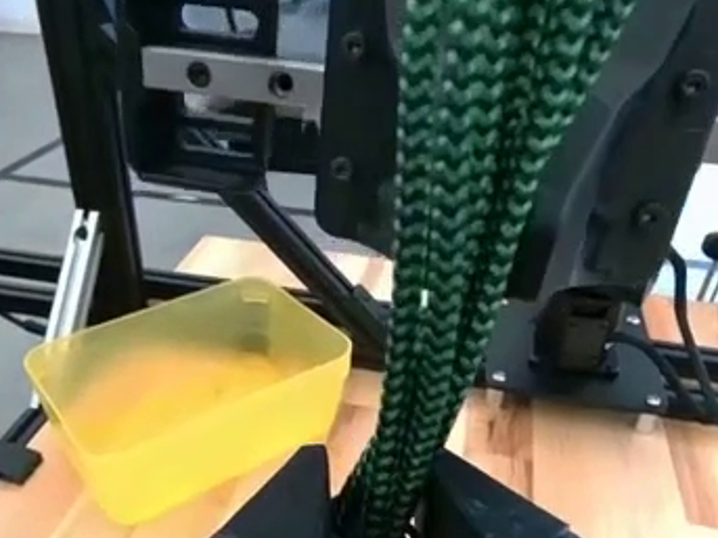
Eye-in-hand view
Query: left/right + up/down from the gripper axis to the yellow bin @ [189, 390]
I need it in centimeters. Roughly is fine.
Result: 10cm left, 15cm down.
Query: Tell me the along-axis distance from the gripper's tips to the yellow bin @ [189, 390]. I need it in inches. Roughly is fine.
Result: 14in.
